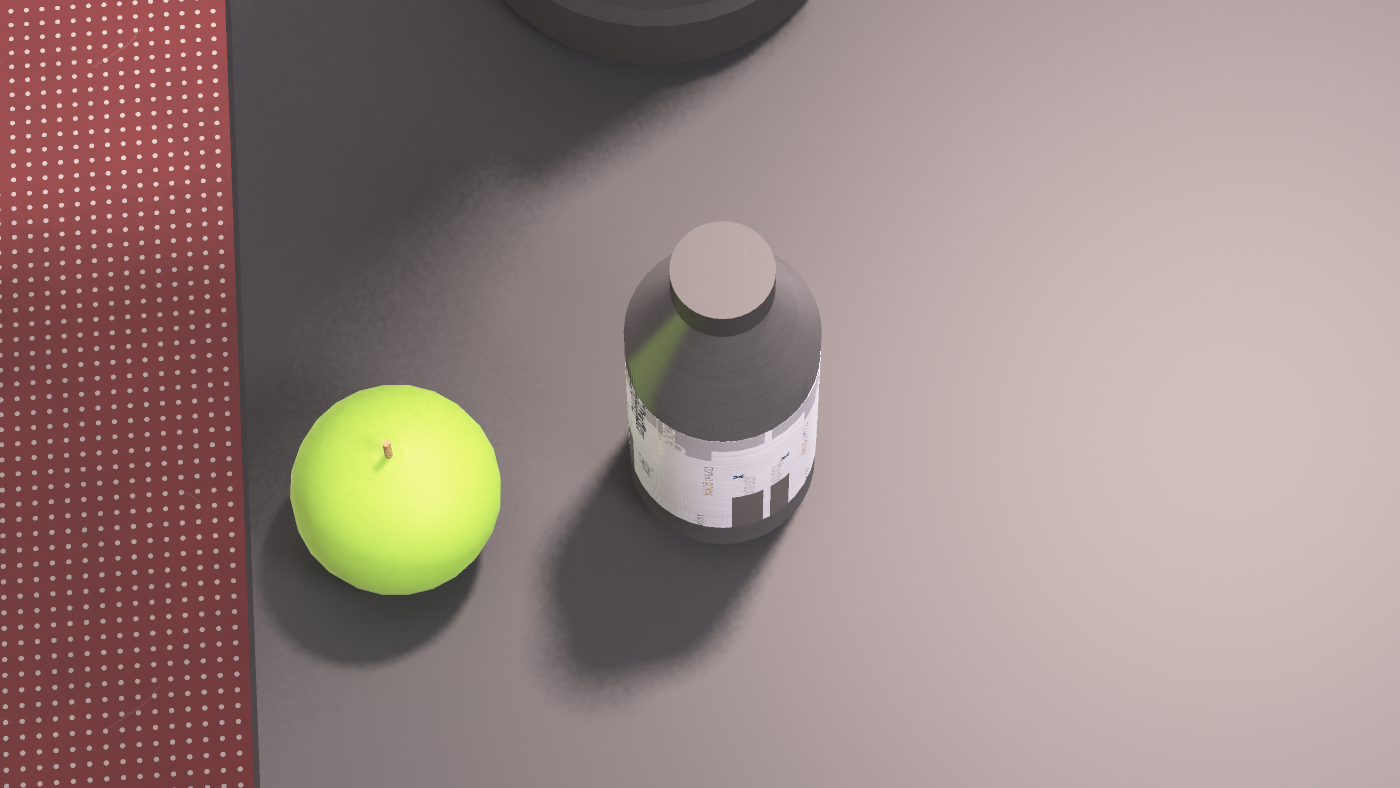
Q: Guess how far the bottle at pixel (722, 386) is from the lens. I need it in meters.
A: 1.21 m
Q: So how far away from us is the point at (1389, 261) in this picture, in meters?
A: 1.35 m
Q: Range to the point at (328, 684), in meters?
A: 1.30 m
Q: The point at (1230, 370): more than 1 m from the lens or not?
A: yes
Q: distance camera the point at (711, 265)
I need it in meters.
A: 1.19 m
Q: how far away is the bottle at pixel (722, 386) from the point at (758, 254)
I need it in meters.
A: 0.04 m
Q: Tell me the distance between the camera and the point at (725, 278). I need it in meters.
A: 1.19 m
